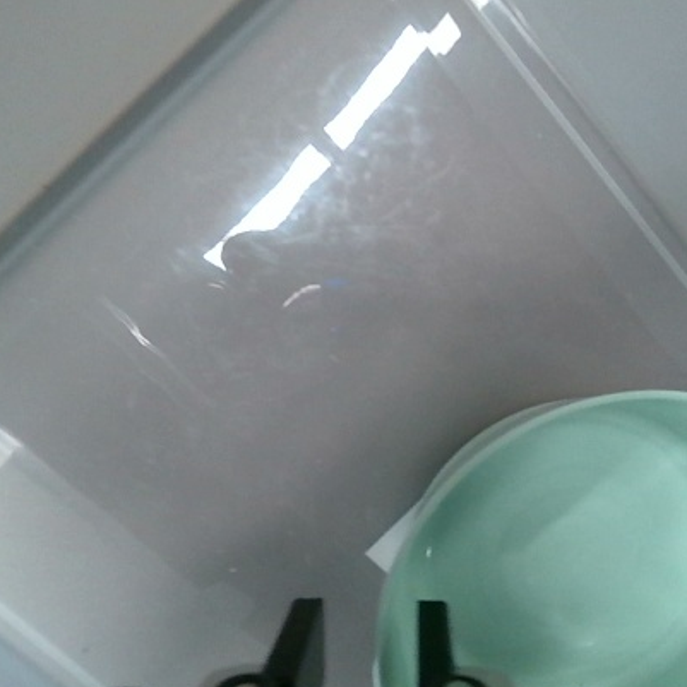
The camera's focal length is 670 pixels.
<question>Work out how far left or right the bowl near (662, 569) is from the claw.</question>
<answer>Right: 8.7 cm</answer>
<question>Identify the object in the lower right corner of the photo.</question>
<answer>It is a round, light green bowl.</answer>
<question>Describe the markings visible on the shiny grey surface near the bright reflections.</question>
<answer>The surface has faint, whitish smudges and scratches.</answer>
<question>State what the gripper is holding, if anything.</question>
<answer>The gripper is not holding anything; its dark fingers are apart.</answer>
<question>In the direction the gripper is pointing, how far off is the bowl near (662, 569)?</question>
<answer>3.9 cm</answer>
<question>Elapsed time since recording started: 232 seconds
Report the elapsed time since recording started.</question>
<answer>232 seconds</answer>
